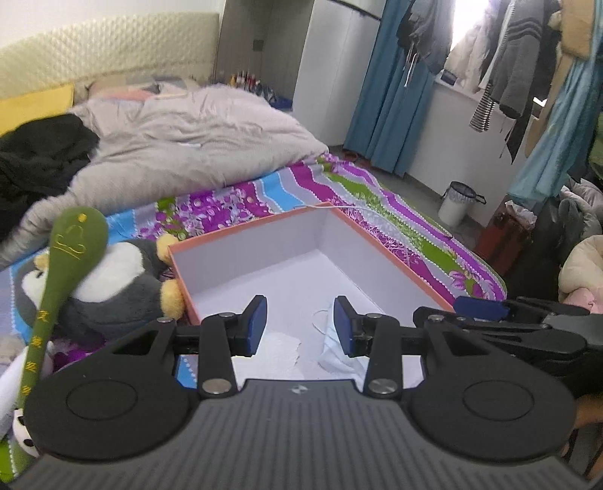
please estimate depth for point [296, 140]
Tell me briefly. 977 mm or so.
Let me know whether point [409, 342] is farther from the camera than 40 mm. yes
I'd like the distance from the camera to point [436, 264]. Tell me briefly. It's about 631 mm away.
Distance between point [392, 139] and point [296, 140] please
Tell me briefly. About 1489 mm apart.
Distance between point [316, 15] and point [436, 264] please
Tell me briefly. Best guess: 1734 mm.
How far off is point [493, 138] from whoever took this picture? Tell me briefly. Approximately 1657 mm.
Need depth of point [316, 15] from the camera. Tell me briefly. I'd say 1428 mm.
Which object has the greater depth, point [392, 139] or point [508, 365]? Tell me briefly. point [392, 139]
